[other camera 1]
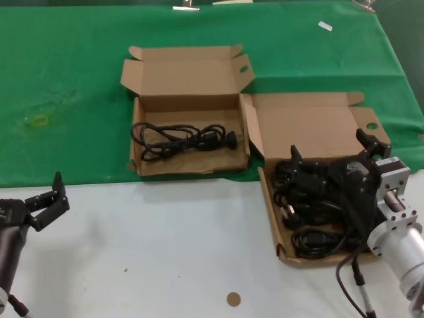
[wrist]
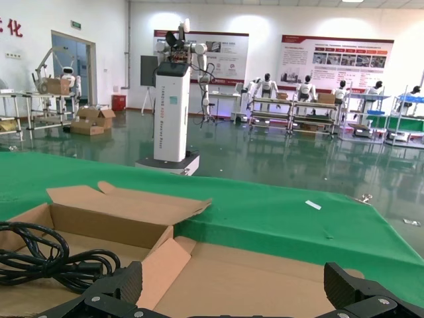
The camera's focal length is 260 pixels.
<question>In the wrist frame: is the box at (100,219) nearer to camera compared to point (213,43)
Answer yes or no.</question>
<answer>Yes</answer>
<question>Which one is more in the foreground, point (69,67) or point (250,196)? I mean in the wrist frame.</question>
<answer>Point (250,196)</answer>
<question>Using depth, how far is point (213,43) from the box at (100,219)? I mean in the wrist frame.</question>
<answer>Roughly 20.9 ft</answer>
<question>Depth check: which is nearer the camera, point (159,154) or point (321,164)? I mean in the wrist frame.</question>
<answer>Point (159,154)</answer>
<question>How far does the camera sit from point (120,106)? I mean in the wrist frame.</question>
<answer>Roughly 22.4 ft</answer>
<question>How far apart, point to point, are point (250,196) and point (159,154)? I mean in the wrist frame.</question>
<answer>Roughly 6.8 ft</answer>
